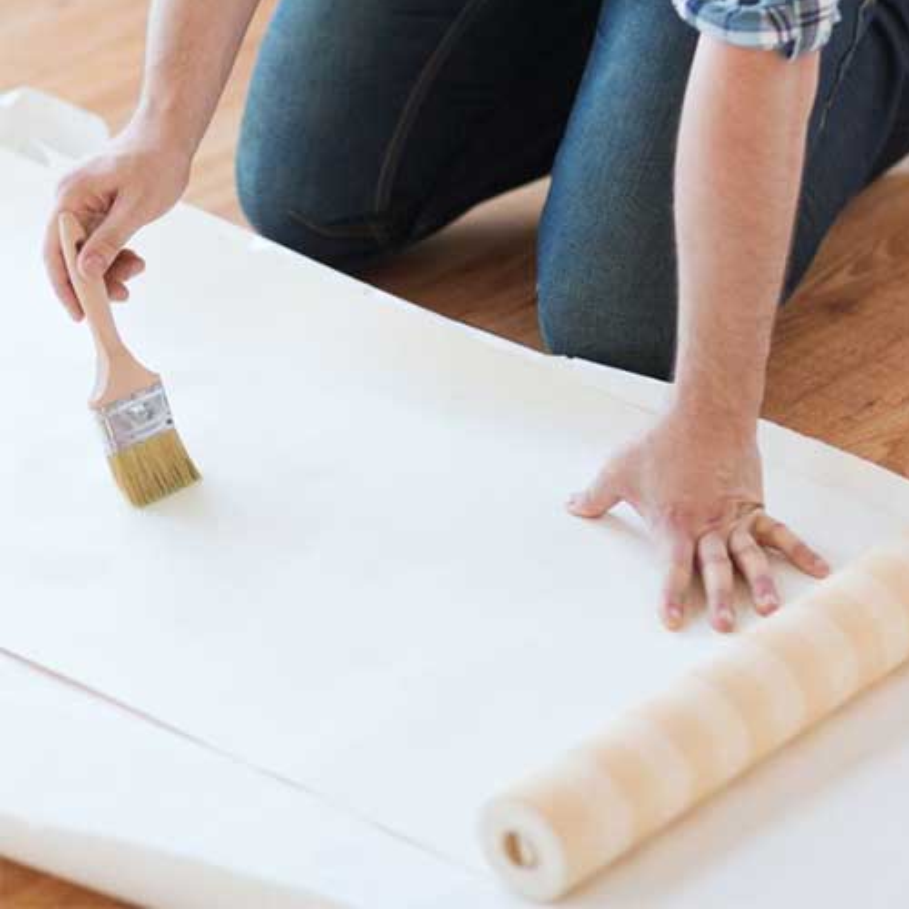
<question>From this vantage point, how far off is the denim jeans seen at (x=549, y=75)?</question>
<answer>8.8 feet</answer>
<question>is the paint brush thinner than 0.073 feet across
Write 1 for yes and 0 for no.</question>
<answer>0</answer>
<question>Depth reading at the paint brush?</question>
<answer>7.2 feet</answer>
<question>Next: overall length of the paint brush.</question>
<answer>0.7 feet</answer>
